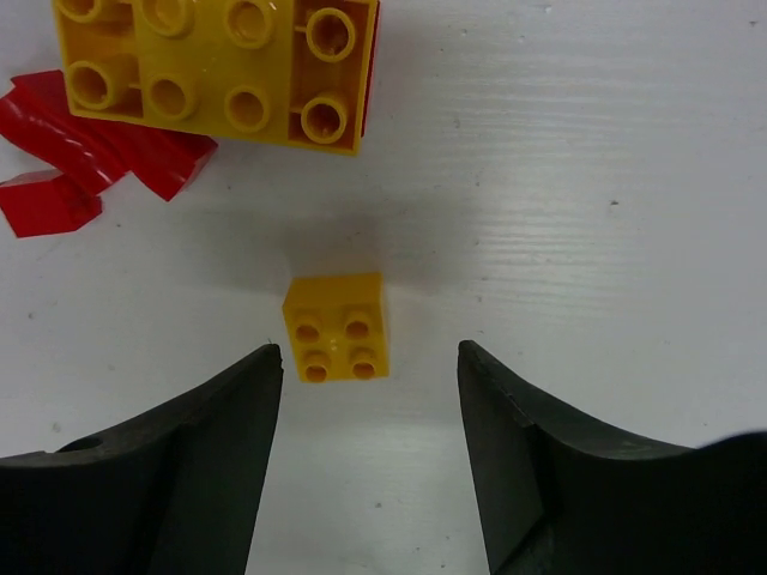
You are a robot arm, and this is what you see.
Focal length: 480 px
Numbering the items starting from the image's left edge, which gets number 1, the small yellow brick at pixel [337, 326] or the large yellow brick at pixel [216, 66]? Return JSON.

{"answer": "the large yellow brick"}

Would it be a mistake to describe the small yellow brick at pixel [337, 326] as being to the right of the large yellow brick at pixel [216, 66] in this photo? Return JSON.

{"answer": "no"}

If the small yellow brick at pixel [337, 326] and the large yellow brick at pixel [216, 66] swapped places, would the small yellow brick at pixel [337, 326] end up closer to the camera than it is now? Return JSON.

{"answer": "yes"}

